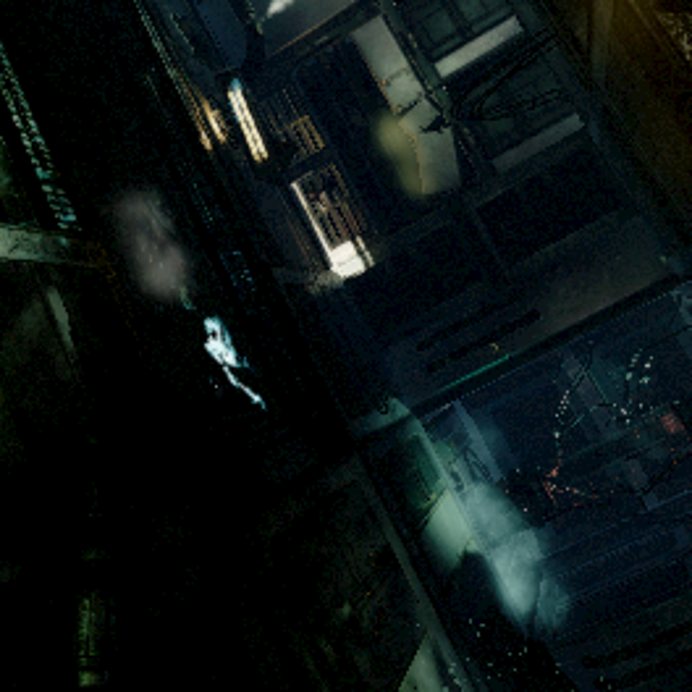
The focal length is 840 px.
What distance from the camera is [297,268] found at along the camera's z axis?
1111 cm

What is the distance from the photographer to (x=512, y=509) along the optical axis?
13.8m

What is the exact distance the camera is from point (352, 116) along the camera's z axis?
1335 centimetres

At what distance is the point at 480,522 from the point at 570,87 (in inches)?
266

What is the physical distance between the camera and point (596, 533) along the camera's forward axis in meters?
16.2

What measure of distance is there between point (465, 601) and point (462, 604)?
0.16 meters

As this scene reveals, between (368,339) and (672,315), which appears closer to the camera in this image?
(368,339)

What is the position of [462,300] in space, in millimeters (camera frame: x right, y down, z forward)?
(1717, -775, 12613)

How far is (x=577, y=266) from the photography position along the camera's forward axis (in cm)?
1242

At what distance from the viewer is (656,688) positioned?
12507mm

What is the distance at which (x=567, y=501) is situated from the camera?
16.2 metres

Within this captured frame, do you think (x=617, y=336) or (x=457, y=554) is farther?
(x=617, y=336)

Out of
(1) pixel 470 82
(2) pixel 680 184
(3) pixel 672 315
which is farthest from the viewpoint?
(3) pixel 672 315

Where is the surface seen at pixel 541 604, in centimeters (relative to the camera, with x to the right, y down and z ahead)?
(321, 410, 1522)

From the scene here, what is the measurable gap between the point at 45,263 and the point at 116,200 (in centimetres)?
393

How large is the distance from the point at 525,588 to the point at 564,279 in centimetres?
567

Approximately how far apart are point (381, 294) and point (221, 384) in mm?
4433

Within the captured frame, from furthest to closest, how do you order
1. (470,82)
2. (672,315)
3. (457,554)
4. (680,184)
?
(672,315) > (470,82) > (457,554) > (680,184)

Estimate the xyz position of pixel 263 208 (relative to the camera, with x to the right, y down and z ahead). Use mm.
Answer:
(-1140, -1957, 11397)

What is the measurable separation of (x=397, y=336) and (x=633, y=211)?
12.6 feet

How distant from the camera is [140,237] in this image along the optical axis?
30.4 feet

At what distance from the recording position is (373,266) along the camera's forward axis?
1299cm
